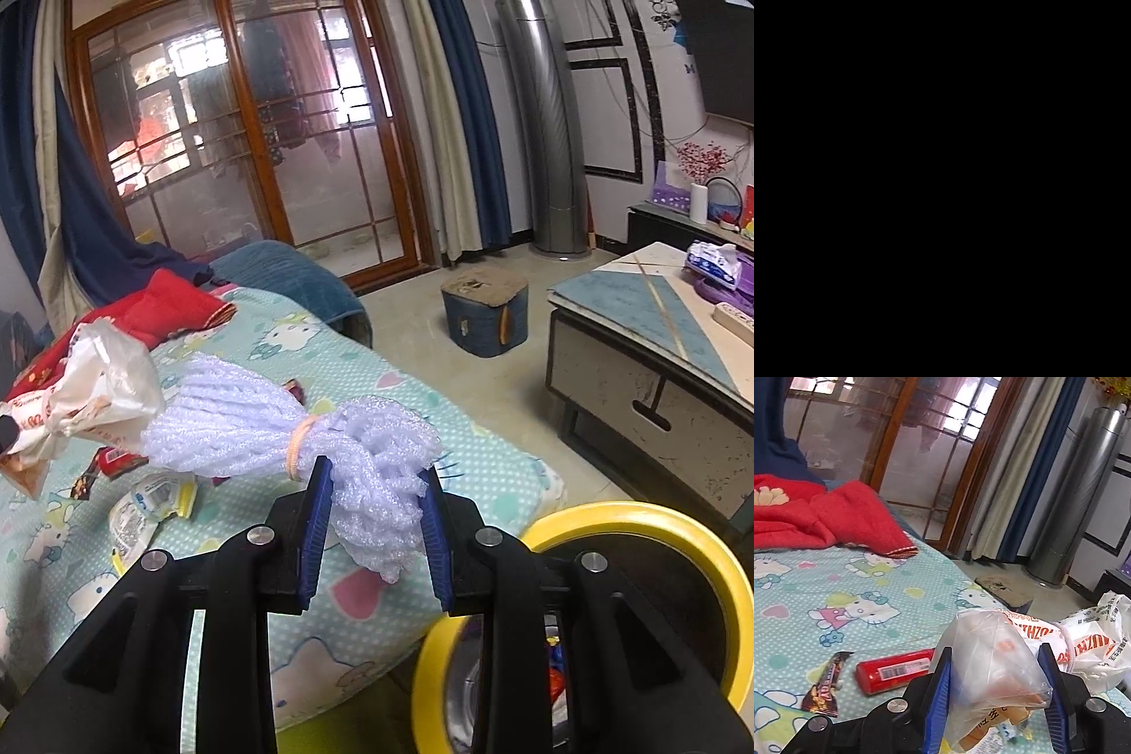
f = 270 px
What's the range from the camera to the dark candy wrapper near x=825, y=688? 0.21 m
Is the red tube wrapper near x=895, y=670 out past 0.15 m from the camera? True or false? True
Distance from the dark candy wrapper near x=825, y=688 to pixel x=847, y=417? 1.72 m
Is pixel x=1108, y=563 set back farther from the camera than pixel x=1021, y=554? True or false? False
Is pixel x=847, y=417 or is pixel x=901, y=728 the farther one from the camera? Pixel x=847, y=417
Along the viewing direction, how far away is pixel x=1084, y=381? 1.73 m
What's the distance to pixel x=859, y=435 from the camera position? 1.56 m
